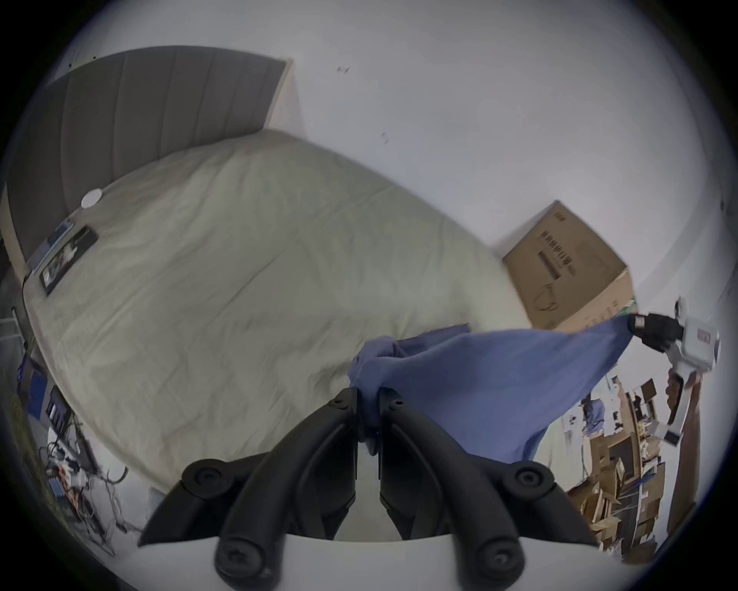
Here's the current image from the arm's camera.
what depth is point [436, 265] at
A: 1050 millimeters
B: 598 millimeters
C: 1844 millimeters
D: 3238 millimeters

B

I need the depth offset of point [507, 176] relative to point [417, 303], please.
A: 379 millimeters
B: 754 millimeters

A

Along the viewing direction, how far away is point [236, 339]?
A: 125 millimeters
B: 454 millimeters
C: 238 millimeters
D: 868 millimeters

C

From where this photo was taken, how far away is point [312, 224]?
A: 901 millimeters
B: 1806 millimeters
C: 449 millimeters
D: 3621 millimeters

C

Find the depth of point [241, 226].
A: 349 millimeters
B: 1212 millimeters
C: 650 millimeters
D: 187 millimeters

A

Checking: how far is point [435, 244] from my camera right now?
A: 692 millimeters
B: 395 millimeters

A

